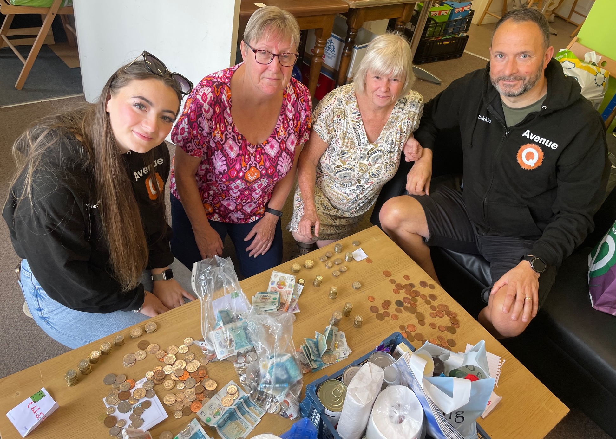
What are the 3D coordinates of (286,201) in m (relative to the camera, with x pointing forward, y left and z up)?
(2.73, 0.14, 0.12)

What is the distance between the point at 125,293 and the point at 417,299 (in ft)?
3.13

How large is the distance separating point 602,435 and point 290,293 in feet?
5.16

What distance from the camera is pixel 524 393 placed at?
4.09 feet

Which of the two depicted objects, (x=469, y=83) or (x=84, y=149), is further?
(x=469, y=83)

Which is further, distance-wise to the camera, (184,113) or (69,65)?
(69,65)

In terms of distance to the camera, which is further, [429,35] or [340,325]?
[429,35]

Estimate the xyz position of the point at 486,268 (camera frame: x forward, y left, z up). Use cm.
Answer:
(192, -81, -22)

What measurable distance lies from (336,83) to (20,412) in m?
3.26

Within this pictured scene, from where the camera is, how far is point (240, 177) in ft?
5.54

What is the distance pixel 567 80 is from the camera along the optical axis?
5.80 ft

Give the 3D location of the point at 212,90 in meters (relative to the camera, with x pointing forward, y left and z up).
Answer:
(1.51, 0.34, 0.46)

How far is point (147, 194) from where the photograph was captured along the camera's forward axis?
4.53 feet

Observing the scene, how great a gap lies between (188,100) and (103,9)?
1.58 meters

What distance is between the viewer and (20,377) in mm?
1038

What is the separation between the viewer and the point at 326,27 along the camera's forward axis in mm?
3037

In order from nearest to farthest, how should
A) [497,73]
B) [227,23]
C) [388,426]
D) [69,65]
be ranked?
[388,426] → [497,73] → [227,23] → [69,65]

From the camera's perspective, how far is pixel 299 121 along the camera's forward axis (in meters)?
1.78

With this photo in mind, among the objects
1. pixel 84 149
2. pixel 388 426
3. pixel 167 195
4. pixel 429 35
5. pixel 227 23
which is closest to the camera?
pixel 388 426

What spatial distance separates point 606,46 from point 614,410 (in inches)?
93.1

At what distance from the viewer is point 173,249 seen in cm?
191

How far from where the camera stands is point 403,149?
2014 millimetres

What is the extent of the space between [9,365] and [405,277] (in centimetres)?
155
